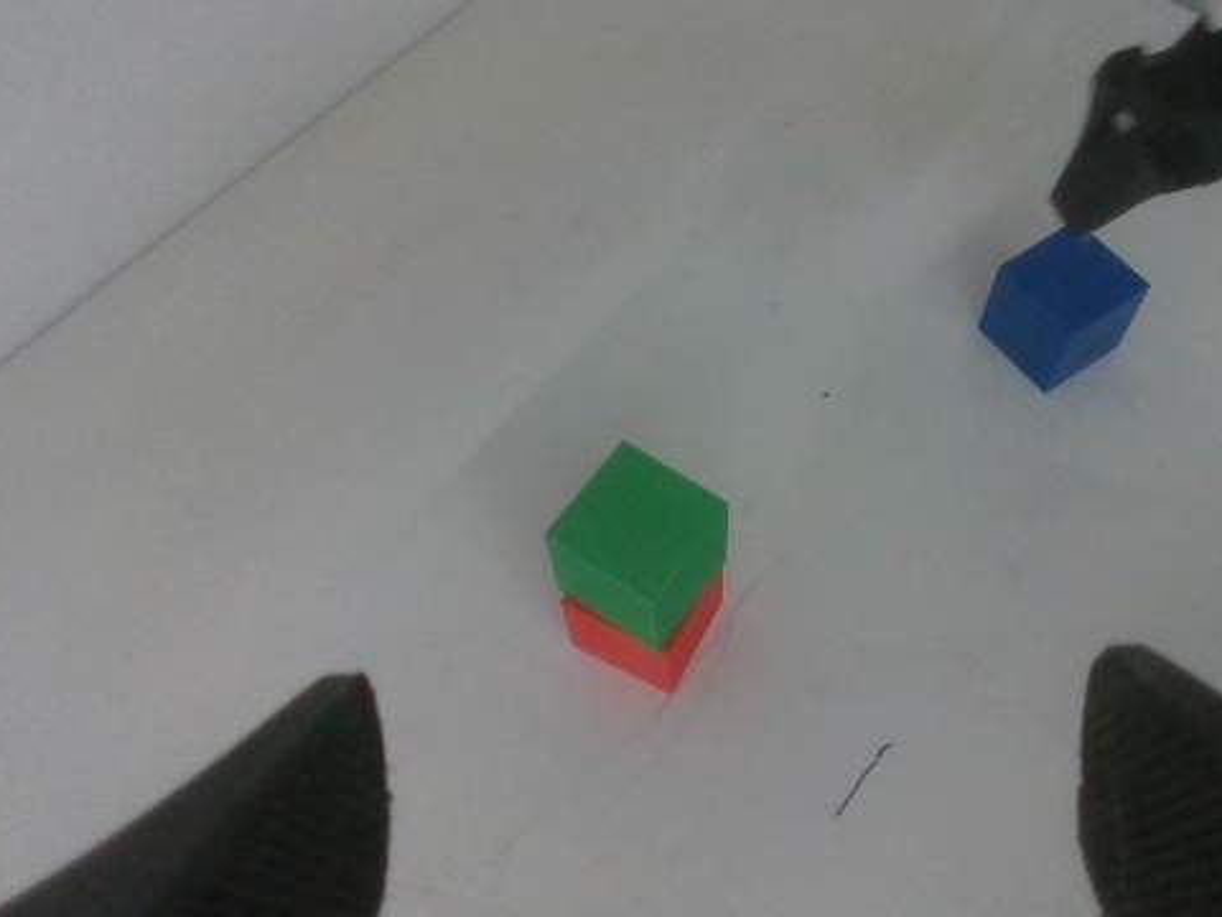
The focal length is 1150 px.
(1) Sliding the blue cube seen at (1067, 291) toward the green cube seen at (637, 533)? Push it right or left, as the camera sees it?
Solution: left
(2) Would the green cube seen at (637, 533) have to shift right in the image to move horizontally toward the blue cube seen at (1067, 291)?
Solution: yes
